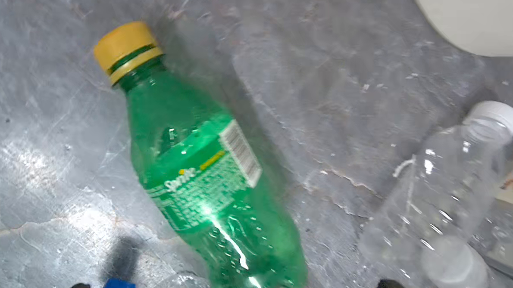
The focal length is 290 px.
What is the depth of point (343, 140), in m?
0.225
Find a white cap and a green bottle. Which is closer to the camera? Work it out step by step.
White cap: pixel (495, 111), depth ~ 23.2 cm
Green bottle: pixel (197, 166), depth ~ 14.3 cm
Depths: 14.3 < 23.2
Closer: green bottle
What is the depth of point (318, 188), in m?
0.226
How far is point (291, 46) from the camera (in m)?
0.202
